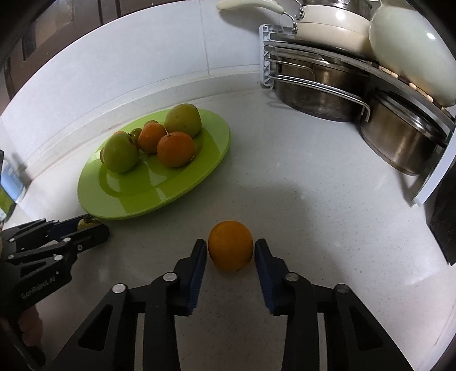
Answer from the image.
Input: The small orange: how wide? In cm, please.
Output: 3 cm
